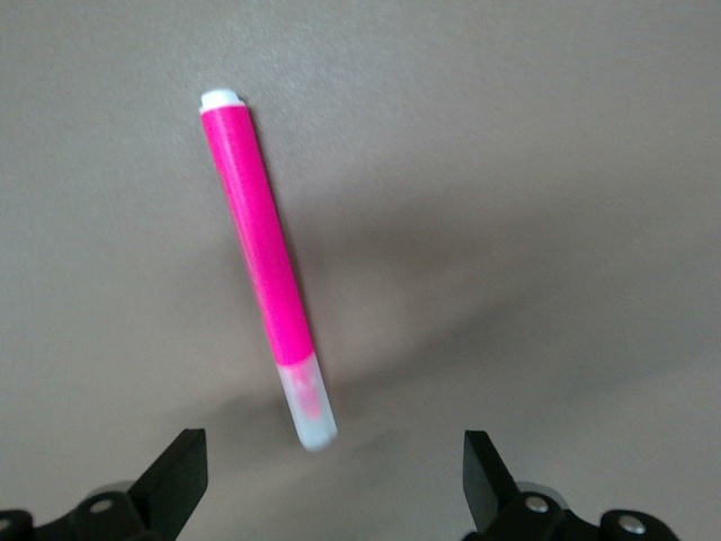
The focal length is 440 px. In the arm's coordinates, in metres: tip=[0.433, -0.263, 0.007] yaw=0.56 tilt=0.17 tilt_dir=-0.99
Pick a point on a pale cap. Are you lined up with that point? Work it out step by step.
Pale cap: at (308, 411)
Spot straight below the gripper: (338, 423)
Error right in the picture: about -0.012 m
Error up in the picture: about 0.007 m
Picture right, in the arm's axes = (cos(yaw), sin(yaw)) = (cos(0.56), sin(0.56)) = (0.847, 0.531)
Picture up, in the arm's axes = (-sin(yaw), cos(yaw)) = (-0.531, 0.847)
Move = error right * picture right + error up * picture up = -0.012 * (0.847, 0.531) + 0.007 * (-0.531, 0.847) = (-0.014, 0.000) m
Goal = tip + move = (0.433, -0.263) + (-0.014, 0.000) = (0.419, -0.263) m
Length of the move = sqrt((-0.014)^2 + 0.000^2) = 0.014 m
Lined up (within 0.02 m)? 0.014 < 0.02, so yes
